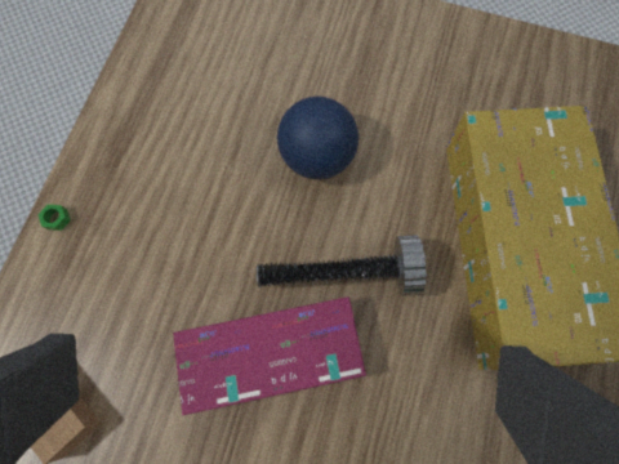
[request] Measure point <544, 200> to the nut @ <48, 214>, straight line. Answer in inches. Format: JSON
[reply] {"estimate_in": 12.7}
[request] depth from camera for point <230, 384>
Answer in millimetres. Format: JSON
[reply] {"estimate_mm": 282}
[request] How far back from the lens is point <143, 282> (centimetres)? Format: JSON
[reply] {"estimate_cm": 32.5}
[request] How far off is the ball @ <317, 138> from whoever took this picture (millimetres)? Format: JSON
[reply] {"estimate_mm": 294}
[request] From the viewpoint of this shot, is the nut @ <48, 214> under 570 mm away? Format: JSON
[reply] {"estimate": true}
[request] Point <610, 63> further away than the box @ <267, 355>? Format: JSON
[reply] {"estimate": true}
